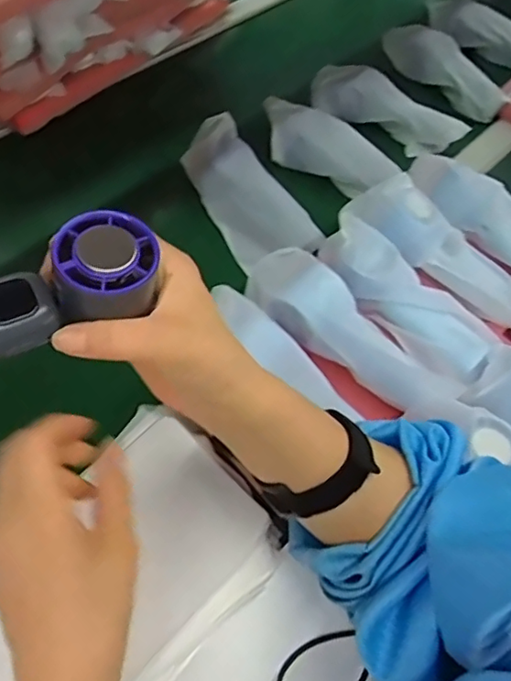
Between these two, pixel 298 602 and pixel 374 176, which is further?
pixel 374 176

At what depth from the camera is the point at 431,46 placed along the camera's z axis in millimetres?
771

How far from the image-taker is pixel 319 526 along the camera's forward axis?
1.305ft

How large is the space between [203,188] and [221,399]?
0.363m

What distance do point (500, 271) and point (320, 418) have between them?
0.308 meters

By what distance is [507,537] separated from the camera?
28.9 cm

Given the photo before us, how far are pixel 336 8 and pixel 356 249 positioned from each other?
1116mm

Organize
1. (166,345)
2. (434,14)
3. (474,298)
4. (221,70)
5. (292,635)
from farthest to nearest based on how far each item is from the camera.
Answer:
(221,70) > (434,14) > (474,298) > (292,635) > (166,345)

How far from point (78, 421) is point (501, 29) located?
2.867ft

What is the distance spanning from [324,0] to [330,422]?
4.363 feet

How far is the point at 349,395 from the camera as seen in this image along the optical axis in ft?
1.671

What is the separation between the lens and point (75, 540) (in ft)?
0.930

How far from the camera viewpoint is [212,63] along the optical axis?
0.887 m

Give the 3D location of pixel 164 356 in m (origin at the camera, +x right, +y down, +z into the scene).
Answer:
(-0.046, 0.007, 0.281)

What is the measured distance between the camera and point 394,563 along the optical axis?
1.187 feet

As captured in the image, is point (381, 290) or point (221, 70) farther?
point (221, 70)

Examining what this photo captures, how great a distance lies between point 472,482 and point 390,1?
1245mm

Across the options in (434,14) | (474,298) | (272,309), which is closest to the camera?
(272,309)

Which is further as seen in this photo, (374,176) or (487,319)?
(374,176)

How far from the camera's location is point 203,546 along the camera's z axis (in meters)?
0.440

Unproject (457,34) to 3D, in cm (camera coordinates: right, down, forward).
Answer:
(32.4, -49.2, 87.2)

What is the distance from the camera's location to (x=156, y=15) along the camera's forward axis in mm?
711

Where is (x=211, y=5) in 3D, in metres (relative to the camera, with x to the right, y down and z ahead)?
(-0.067, -0.519, 0.803)
